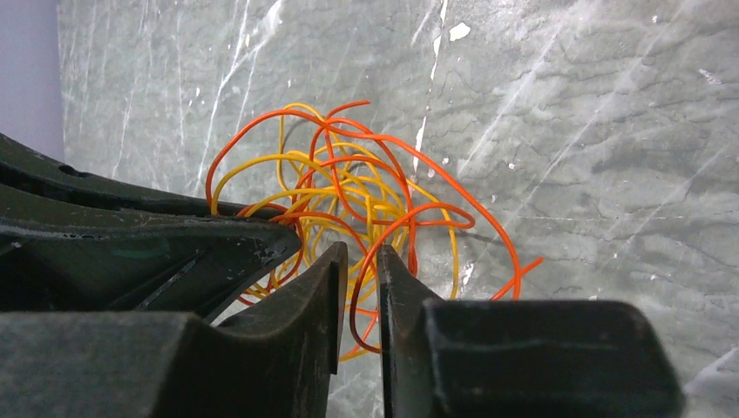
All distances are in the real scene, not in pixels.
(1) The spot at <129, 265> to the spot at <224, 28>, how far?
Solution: The estimated distance from the spot at <224, 28> to the spot at <129, 265> is 19 cm.
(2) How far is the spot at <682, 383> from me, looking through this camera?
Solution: The depth of the spot at <682, 383> is 12 cm.
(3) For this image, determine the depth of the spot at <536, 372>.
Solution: The range from the camera to the spot at <536, 372> is 3 cm.
